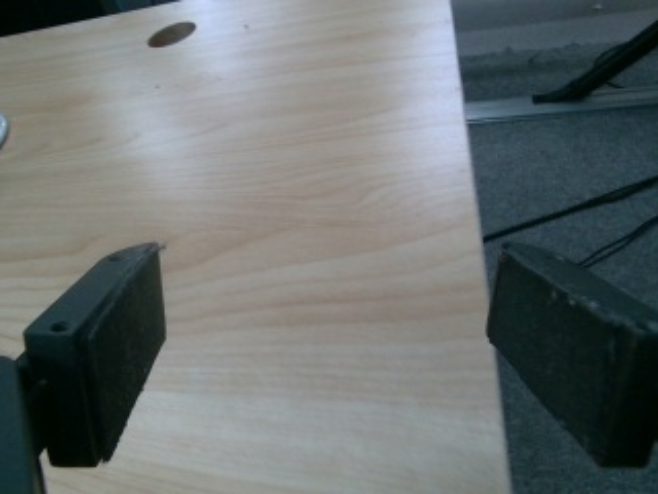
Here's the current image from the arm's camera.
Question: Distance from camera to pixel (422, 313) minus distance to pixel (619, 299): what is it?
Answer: Roughly 4.1 inches farther from the camera.

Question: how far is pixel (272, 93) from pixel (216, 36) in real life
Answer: Close to 5.1 inches.

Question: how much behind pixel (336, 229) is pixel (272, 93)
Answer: About 3.5 inches.

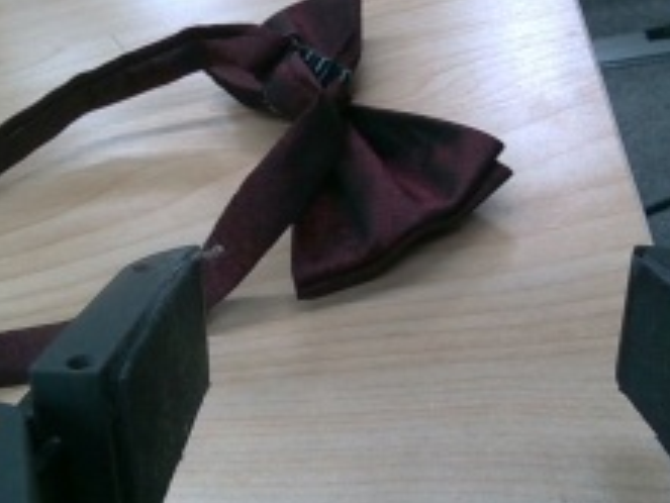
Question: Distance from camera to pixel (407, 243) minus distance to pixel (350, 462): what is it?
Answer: Roughly 1.2 inches farther from the camera.

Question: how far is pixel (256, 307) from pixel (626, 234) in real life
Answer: Close to 3.6 inches.

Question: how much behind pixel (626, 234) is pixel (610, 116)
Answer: About 1.0 inches.

